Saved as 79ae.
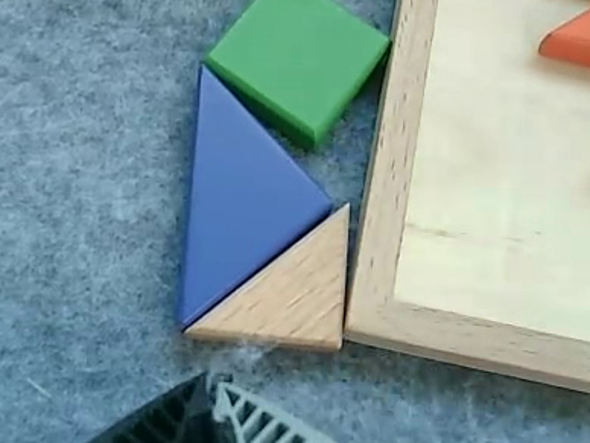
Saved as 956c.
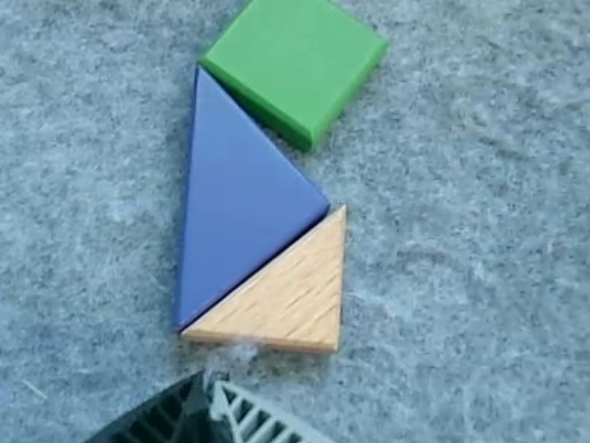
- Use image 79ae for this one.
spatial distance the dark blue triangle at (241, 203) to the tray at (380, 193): 1.3 inches
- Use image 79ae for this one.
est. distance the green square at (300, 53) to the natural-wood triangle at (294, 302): 2.3 inches
